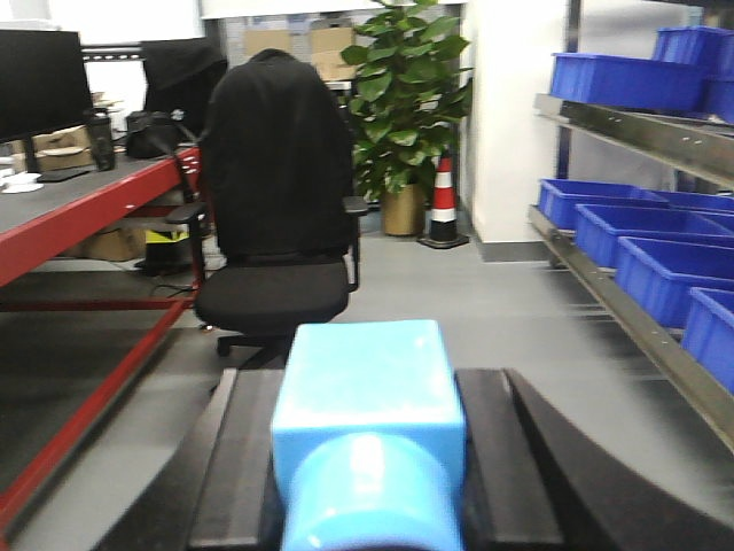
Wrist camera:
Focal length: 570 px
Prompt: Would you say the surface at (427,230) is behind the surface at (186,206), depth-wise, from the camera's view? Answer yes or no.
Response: yes

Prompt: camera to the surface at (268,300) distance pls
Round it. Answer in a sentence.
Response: The distance from the camera to the surface at (268,300) is 6 ft.

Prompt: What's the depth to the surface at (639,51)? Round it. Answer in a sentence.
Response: From where the picture was taken, the surface at (639,51) is about 9 ft away.

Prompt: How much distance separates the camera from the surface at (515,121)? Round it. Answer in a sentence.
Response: Relative to the camera, the surface at (515,121) sits at a depth of 9 ft.

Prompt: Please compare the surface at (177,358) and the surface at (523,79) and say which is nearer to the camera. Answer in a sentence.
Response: In this photo, of the surface at (177,358) and the surface at (523,79), the one closer to the camera is the surface at (177,358).

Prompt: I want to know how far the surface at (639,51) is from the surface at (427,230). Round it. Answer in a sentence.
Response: As the crow flies, the surface at (639,51) to the surface at (427,230) is 5 ft.

